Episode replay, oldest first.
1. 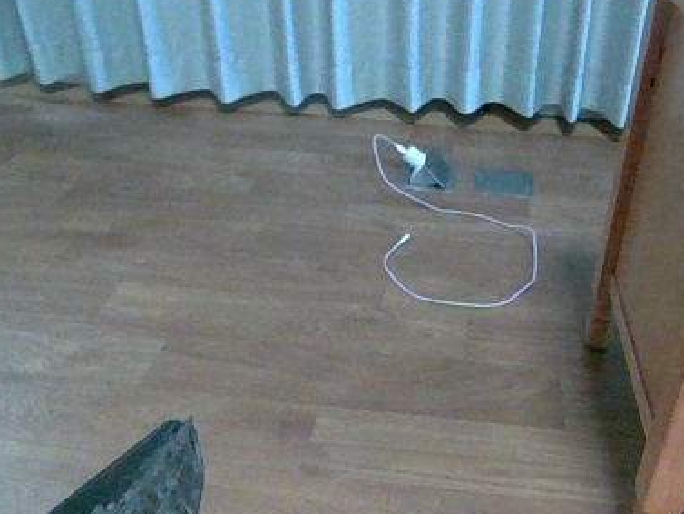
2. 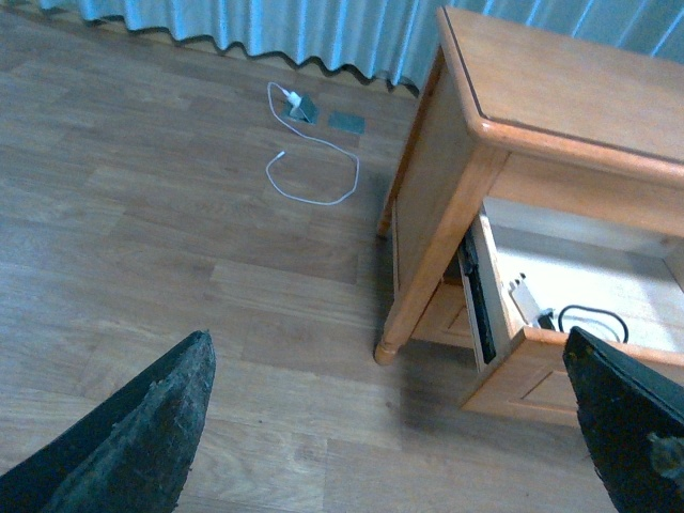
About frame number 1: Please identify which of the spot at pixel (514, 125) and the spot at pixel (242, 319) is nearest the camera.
spot at pixel (242, 319)
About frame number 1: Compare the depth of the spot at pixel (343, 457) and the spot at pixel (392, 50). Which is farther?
spot at pixel (392, 50)
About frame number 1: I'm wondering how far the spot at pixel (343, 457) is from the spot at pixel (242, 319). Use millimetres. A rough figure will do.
313
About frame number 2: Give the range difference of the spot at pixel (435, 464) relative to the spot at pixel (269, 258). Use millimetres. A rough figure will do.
-246
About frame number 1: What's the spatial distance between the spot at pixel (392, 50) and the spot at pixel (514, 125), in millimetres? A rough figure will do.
337
